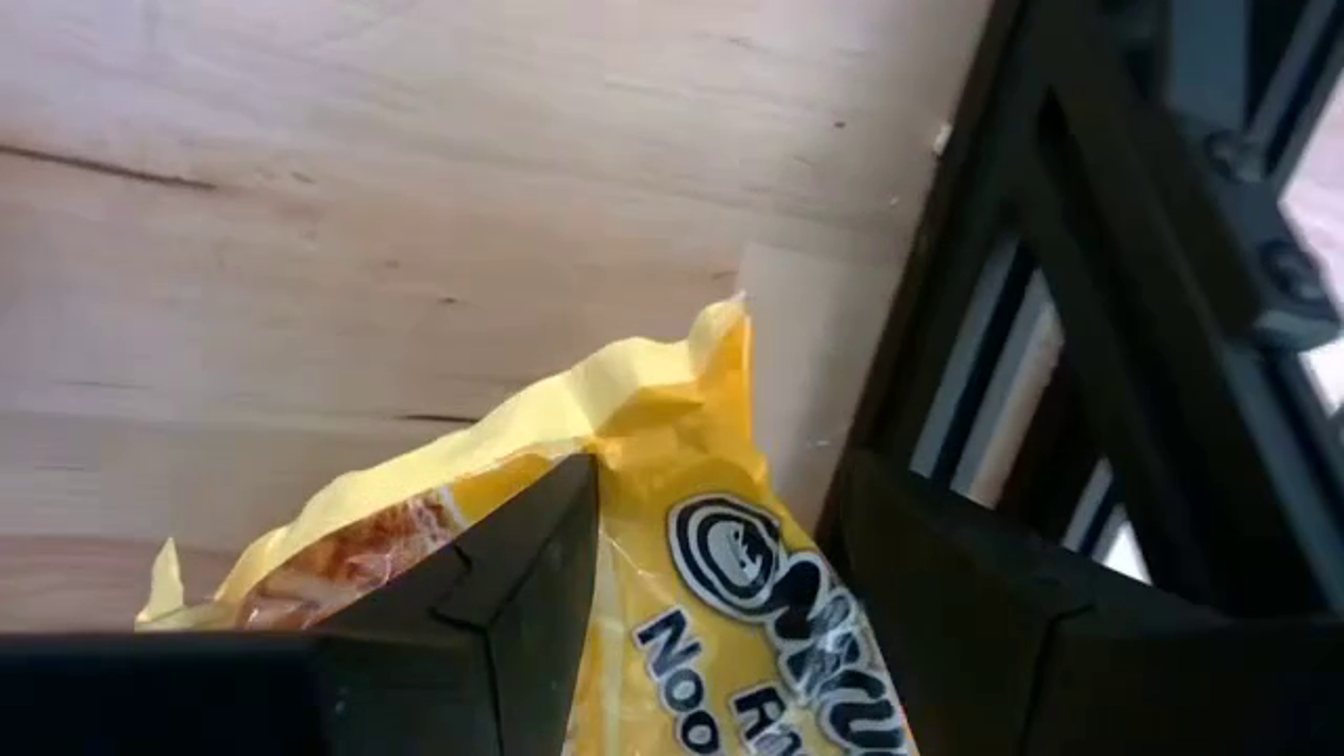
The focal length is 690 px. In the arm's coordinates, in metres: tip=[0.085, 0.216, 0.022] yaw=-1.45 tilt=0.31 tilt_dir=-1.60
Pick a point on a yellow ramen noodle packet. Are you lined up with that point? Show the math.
Yellow ramen noodle packet: pixel (729, 668)
Going straight down, the gripper lands at: (734, 495)
Error right in the image ~ -0.007 m
Error up in the image ~ -0.018 m
Image right, in the arm's axes = (cos(yaw), sin(yaw)) = (cos(-1.45), sin(-1.45)) = (0.121, -0.993)
Image up, in the arm's axes = (-sin(yaw), cos(yaw)) = (0.993, 0.121)
Move = error right * image right + error up * image up = -0.007 * (0.121, -0.993) + (-0.018) * (0.993, 0.121) = (-0.019, 0.005) m
Target = tip + move = (0.085, 0.216) + (-0.019, 0.005) = (0.066, 0.221) m
Distance to move = sqrt((-0.019)**2 + 0.005**2) = 0.01965 m
Lined up (within 0.02 m)? 0.01965 < 0.02, so yes
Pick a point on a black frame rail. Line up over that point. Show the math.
Black frame rail: pixel (1145, 101)
Going straight down, the gripper lands at: (734, 495)
Error right in the image ~ 0.067 m
Error up in the image ~ 0.058 m
Image right, in the arm's axes = (cos(yaw), sin(yaw)) = (cos(-1.45), sin(-1.45)) = (0.121, -0.993)
Image up, in the arm's axes = (-sin(yaw), cos(yaw)) = (0.993, 0.121)
Move = error right * image right + error up * image up = 0.067 * (0.121, -0.993) + 0.058 * (0.993, 0.121) = (0.066, -0.060) m
Target = tip + move = (0.085, 0.216) + (0.066, -0.060) = (0.151, 0.156) m
Distance to move = sqrt(0.066**2 + (-0.060)**2) = 0.089 m
Lined up before the move (within 0.02 m)? 0.089 >= 0.02, so no
